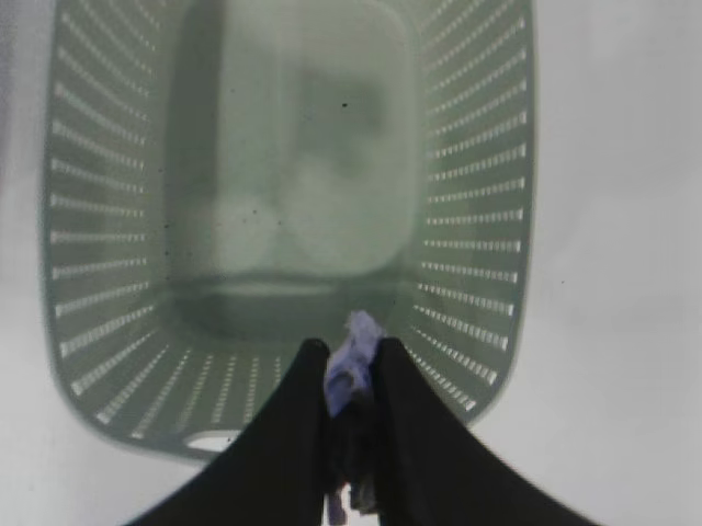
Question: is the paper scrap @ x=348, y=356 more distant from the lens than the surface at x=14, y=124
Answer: No

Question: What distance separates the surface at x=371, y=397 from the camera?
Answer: Around 10.0 cm

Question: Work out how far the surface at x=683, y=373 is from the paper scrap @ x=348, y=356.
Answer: Around 26.3 cm

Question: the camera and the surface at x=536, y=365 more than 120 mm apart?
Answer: Yes

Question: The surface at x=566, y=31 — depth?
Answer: Around 28.6 cm

